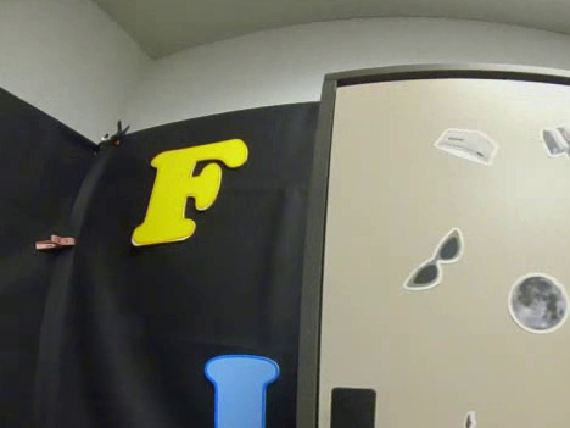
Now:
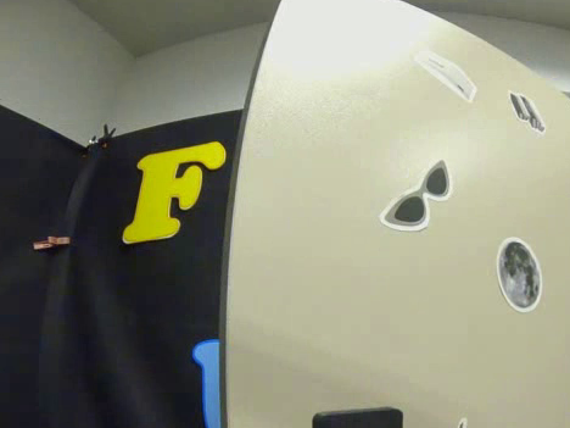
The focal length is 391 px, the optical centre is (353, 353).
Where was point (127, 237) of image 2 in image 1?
[137, 238]
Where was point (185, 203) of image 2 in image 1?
[202, 203]
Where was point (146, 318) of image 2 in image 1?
[153, 327]
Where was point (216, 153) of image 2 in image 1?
[237, 150]
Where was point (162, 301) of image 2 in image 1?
[170, 310]
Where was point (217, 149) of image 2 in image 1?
[238, 146]
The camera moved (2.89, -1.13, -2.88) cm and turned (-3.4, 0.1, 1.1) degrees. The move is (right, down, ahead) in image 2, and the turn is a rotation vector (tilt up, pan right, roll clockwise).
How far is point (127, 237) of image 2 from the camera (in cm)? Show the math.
Match in image 1: (137, 238)
Lens distortion: too large to triangulate
Estimated depth ≈ 78.7 cm
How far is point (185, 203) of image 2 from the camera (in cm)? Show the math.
Match in image 1: (202, 203)
Lens distortion: too large to triangulate
Estimated depth ≈ 77.0 cm
